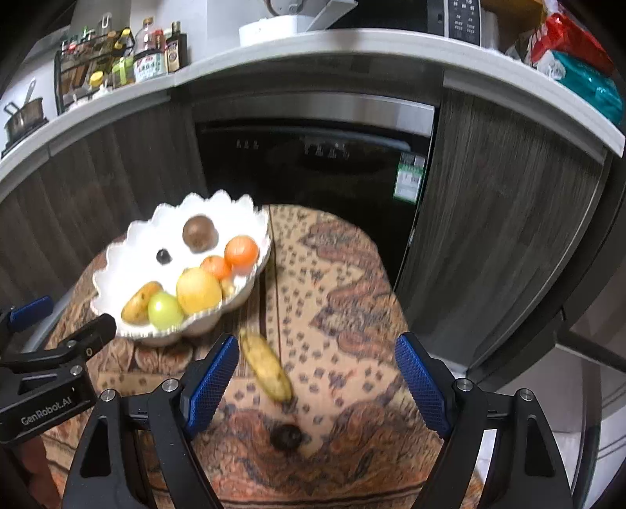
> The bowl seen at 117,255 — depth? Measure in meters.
0.297 meters
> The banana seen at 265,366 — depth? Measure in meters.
0.215 meters
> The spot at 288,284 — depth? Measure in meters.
0.324 meters
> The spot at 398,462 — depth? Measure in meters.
0.158 meters
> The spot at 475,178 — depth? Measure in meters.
0.308 meters
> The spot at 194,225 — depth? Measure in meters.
0.339 meters
